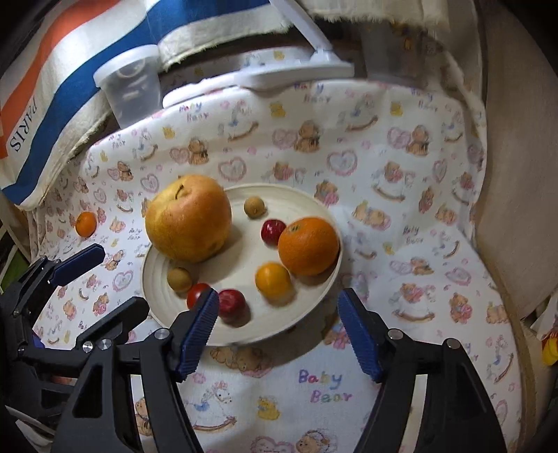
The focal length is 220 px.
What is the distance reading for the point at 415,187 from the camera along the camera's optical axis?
203mm

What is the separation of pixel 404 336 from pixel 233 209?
0.720ft

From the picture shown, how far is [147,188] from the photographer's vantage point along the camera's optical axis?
0.873 feet

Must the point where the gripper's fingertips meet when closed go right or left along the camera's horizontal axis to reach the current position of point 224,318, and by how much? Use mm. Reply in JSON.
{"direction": "left", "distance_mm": 44}

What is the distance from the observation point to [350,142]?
0.690 ft

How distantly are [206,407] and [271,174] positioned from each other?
240 millimetres

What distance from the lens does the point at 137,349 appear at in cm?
6.1

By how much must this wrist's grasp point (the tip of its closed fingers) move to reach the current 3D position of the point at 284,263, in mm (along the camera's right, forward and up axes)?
(3, 43, 13)

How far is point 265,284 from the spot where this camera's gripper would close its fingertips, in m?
0.03

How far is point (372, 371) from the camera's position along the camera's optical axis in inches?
2.42

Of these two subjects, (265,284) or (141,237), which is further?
(141,237)

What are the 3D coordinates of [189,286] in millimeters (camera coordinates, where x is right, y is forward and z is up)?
(-80, 176, -46)

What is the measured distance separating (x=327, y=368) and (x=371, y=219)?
173mm

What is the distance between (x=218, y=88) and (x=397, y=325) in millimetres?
321

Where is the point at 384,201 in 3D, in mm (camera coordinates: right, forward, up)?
(120, 222, 39)

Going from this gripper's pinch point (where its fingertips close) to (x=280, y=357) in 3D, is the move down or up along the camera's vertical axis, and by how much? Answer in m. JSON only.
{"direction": "down", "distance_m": 0.051}

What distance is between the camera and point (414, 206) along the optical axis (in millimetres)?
210

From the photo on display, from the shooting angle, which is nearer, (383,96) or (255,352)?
(255,352)

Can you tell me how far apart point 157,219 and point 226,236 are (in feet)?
0.21

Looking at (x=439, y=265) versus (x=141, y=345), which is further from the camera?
(x=439, y=265)

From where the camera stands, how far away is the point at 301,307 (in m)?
0.15

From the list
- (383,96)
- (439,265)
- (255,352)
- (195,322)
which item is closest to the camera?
(195,322)

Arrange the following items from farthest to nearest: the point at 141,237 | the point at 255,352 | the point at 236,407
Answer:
the point at 141,237, the point at 255,352, the point at 236,407

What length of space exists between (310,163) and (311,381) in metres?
0.21

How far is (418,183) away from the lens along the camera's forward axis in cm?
20.1

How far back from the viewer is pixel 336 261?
0.16 m

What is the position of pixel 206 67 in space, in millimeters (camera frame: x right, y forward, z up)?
(-113, 242, 261)
